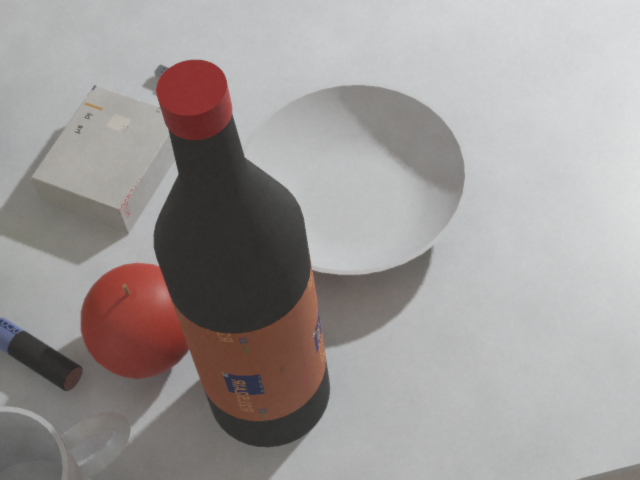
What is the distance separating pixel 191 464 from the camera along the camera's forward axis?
758 millimetres

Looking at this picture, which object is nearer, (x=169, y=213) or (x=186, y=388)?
(x=169, y=213)

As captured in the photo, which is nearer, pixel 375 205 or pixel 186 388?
pixel 186 388

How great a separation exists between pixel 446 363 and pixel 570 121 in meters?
0.21

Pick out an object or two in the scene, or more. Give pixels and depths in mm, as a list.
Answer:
- box [107, 160]: 845 mm

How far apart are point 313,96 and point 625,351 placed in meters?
0.27

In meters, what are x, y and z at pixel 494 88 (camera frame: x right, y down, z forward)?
(0.124, -0.108, 0.890)

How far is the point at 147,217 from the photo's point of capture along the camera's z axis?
85.4cm

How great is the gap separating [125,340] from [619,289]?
31.3cm

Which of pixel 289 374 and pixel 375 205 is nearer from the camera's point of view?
pixel 289 374

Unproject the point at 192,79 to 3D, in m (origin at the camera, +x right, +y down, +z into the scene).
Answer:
(-0.054, -0.067, 0.526)

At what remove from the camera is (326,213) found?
0.84 meters

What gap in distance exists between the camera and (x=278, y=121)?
852mm

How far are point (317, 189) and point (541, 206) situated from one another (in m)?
0.15

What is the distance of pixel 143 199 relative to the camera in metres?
0.85

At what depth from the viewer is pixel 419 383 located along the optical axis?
0.78m

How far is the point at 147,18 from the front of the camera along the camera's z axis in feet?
3.12

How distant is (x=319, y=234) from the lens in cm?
83.2
